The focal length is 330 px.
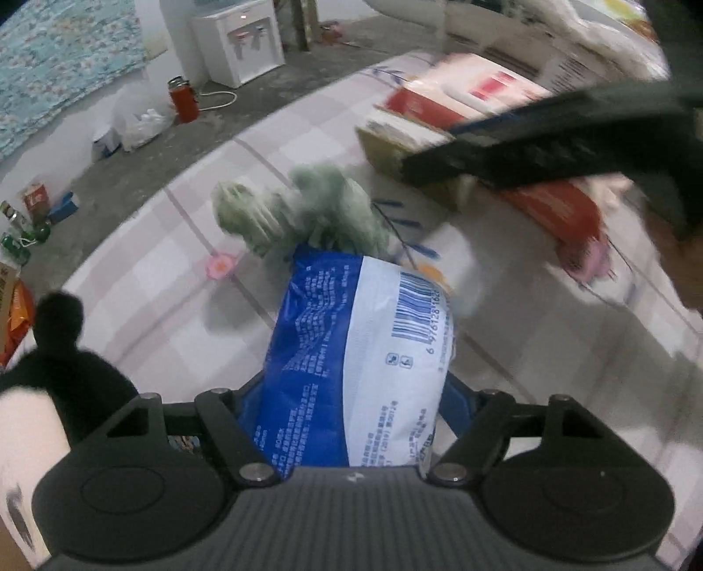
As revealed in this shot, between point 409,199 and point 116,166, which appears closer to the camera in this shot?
point 409,199

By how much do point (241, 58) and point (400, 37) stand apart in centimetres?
76.3

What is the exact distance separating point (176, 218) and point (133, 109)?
118.7cm

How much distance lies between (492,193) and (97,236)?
103.7cm

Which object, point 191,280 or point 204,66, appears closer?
point 191,280

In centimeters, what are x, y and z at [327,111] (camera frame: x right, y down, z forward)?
(-2.8, -15.7, 25.0)

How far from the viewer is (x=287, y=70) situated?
41.73 inches

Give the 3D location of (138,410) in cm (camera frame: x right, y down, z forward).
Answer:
(-6.4, 3.3, 7.6)

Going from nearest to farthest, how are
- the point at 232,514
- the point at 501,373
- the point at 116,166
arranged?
the point at 232,514 < the point at 501,373 < the point at 116,166

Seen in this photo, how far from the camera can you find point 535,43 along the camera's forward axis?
226 millimetres

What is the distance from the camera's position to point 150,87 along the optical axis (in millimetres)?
917

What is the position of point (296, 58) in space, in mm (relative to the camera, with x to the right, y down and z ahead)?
(-267, -997, 1110)

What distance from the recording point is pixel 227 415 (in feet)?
0.264

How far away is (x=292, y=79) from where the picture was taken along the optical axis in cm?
102.3

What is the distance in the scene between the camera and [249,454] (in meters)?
0.065

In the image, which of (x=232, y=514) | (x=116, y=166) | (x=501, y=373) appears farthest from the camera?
(x=116, y=166)

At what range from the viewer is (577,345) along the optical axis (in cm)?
16.3

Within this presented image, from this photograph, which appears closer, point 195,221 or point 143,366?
point 143,366

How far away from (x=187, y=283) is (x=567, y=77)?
37.6cm

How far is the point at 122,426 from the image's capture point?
6.9 cm

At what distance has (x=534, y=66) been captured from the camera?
24.7 centimetres

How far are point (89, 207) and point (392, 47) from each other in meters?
1.359

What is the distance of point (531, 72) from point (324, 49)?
1.269 meters
